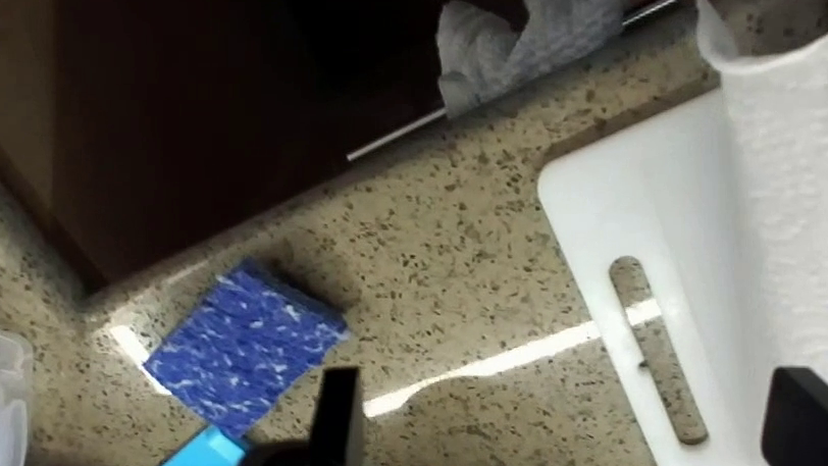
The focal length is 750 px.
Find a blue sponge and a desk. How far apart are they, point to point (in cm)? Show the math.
Blue sponge: at (245, 349), depth ≈ 39.6 cm
Desk: at (475, 463), depth ≈ 44.8 cm
Gap across the image ≈ 14.4 cm
Depth gap = 44.8 - 39.6 = 5.2 cm
Distance = √(gap across the image² + depth gap²) = √(14.4² + 5.2²) = 15.3 cm
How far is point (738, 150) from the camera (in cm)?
22.1
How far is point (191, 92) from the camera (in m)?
0.694
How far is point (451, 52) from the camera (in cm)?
43.5
